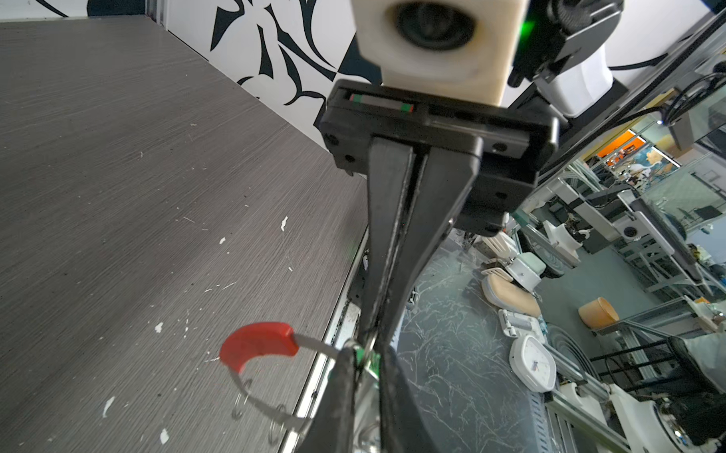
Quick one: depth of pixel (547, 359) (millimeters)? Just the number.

615

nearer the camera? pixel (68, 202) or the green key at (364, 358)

green key at (364, 358)

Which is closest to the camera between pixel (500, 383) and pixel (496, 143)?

pixel (496, 143)

